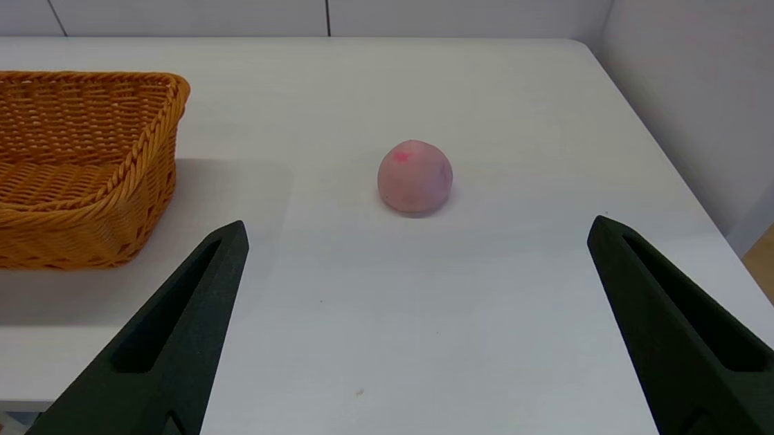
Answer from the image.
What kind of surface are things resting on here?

They are resting on a plain white tabletop.

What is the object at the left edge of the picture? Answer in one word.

Basket

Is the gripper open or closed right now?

It is open.

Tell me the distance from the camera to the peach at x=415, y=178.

35.0 centimeters.

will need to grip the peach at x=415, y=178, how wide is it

6.1 centimeters.

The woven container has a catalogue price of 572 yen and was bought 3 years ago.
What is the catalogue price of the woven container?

The woven container's catalogue price is 572 yen.

